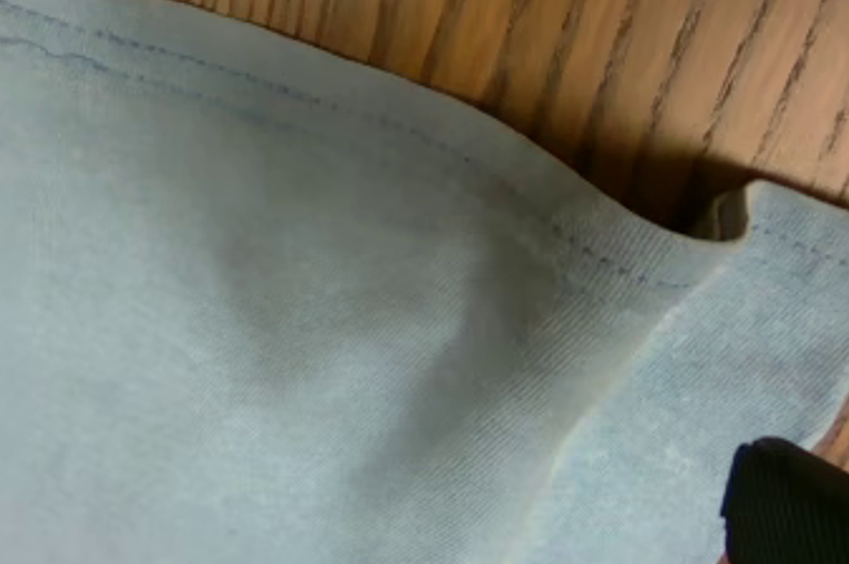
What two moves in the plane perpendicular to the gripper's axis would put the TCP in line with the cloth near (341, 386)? 0.1 centimeters to the left, then 4.0 centimeters down
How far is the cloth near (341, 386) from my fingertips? 7.9 centimeters
